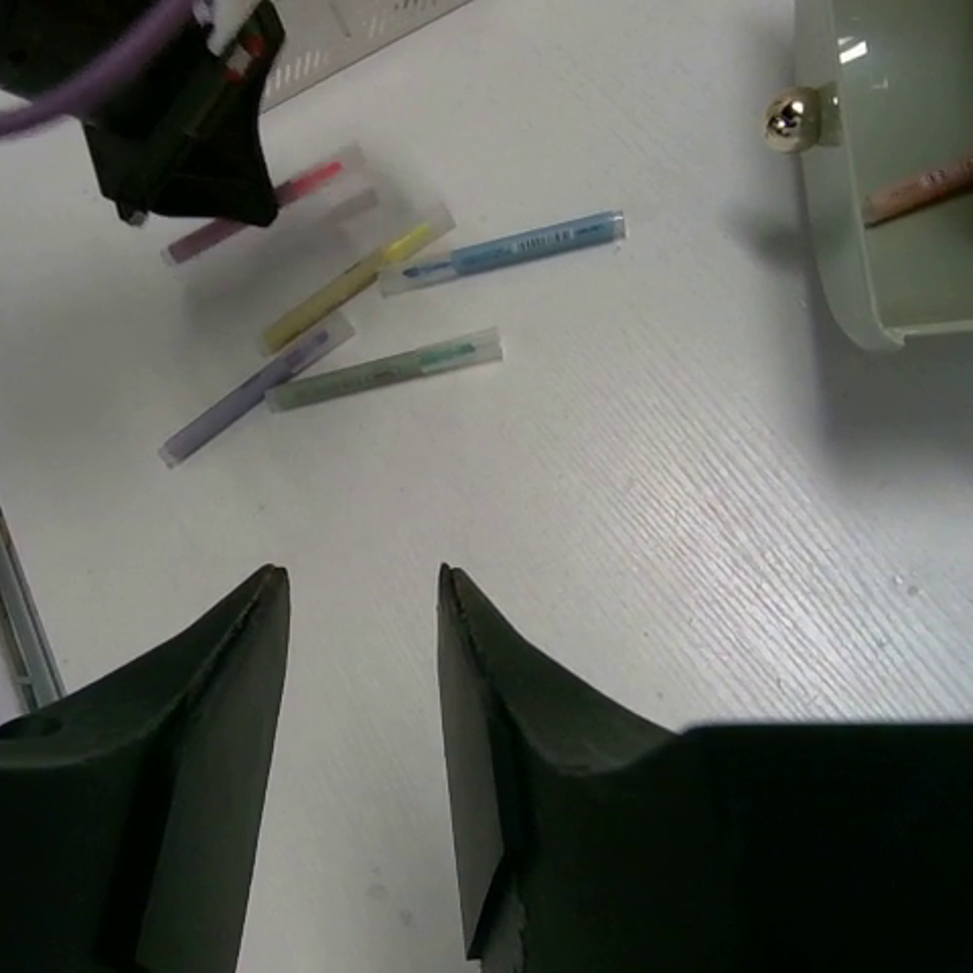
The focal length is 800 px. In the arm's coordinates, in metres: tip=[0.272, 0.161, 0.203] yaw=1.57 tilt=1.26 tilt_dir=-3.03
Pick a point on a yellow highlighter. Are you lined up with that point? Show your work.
Yellow highlighter: pixel (432, 223)
Where the gripper would land, going straight down: (529, 695)
Gap right in the image ≈ -0.037 m
Gap up in the image ≈ 0.232 m
Image right, in the arm's axes = (cos(yaw), sin(yaw)) = (cos(1.57), sin(1.57)) = (0.001, 1.000)
Image up, in the arm's axes = (-sin(yaw), cos(yaw)) = (-1.000, 0.001)
Move = gap right * image right + gap up * image up = -0.037 * (0.001, 1.000) + 0.232 * (-1.000, 0.001) = (-0.232, -0.037) m
Goal = tip + move = (0.272, 0.161) + (-0.232, -0.037) = (0.040, 0.124) m
Length of the move = sqrt((-0.232)^2 + (-0.037)^2) = 0.235 m
Lined up (within 0.02 m)? 0.235 >= 0.02, so no
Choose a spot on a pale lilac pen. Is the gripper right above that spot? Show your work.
Pale lilac pen: pixel (335, 329)
Where the gripper would land, going straight down: (529, 695)
Gap right in the image ≈ -0.089 m
Gap up in the image ≈ 0.181 m
Image right, in the arm's axes = (cos(yaw), sin(yaw)) = (cos(1.57), sin(1.57)) = (0.001, 1.000)
Image up, in the arm's axes = (-sin(yaw), cos(yaw)) = (-1.000, 0.001)
Move = gap right * image right + gap up * image up = -0.089 * (0.001, 1.000) + 0.181 * (-1.000, 0.001) = (-0.181, -0.089) m
Goal = tip + move = (0.272, 0.161) + (-0.181, -0.089) = (0.091, 0.072) m
Length of the move = sqrt((-0.181)^2 + (-0.089)^2) = 0.202 m
Lined up (within 0.02 m)? 0.202 >= 0.02, so no
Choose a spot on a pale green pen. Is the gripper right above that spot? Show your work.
Pale green pen: pixel (473, 349)
Where the gripper would land, going straight down: (529, 695)
Gap right in the image ≈ -0.018 m
Gap up in the image ≈ 0.155 m
Image right, in the arm's axes = (cos(yaw), sin(yaw)) = (cos(1.57), sin(1.57)) = (0.001, 1.000)
Image up, in the arm's axes = (-sin(yaw), cos(yaw)) = (-1.000, 0.001)
Move = gap right * image right + gap up * image up = -0.018 * (0.001, 1.000) + 0.155 * (-1.000, 0.001) = (-0.155, -0.018) m
Goal = tip + move = (0.272, 0.161) + (-0.155, -0.018) = (0.117, 0.143) m
Length of the move = sqrt((-0.155)^2 + (-0.018)^2) = 0.156 m
Lined up (within 0.02 m)? 0.156 >= 0.02, so no
